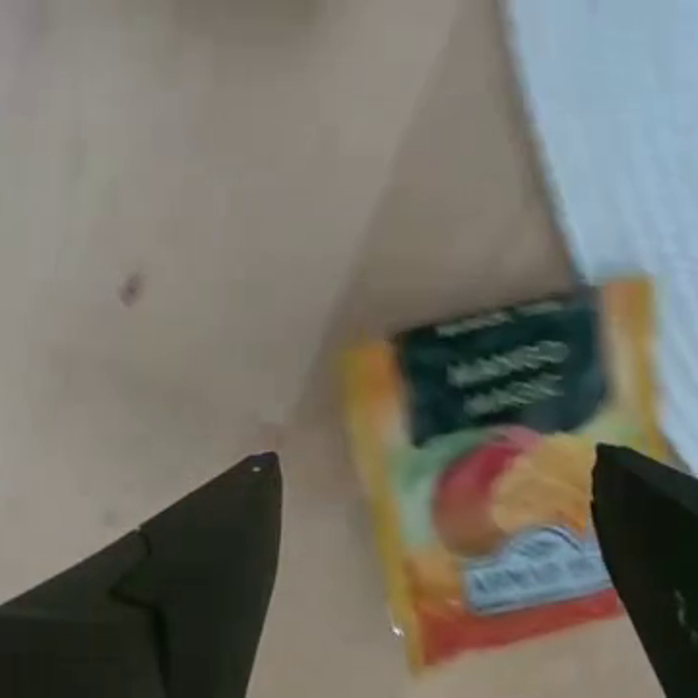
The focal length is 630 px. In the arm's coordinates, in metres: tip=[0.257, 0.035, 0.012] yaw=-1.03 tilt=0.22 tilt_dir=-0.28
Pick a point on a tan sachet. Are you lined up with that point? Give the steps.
Tan sachet: at (508, 464)
Where the gripper would land: (416, 442)
Error right in the image ≈ 0.019 m
Error up in the image ≈ -0.005 m
Image right, in the arm's axes = (cos(yaw), sin(yaw)) = (cos(-1.03), sin(-1.03)) = (0.515, -0.857)
Image up, in the arm's axes = (-sin(yaw), cos(yaw)) = (0.857, 0.515)
Move = error right × image right + error up × image up = 0.019 × (0.515, -0.857) + (-0.005) × (0.857, 0.515) = (0.006, -0.019) m
Target = tip + move = (0.257, 0.035) + (0.006, -0.019) = (0.263, 0.016) m
Distance to move = √(0.006² + (-0.019)²) = 0.01992 m
Lined up (within 0.02 m)? 0.01992 < 0.02, so yes
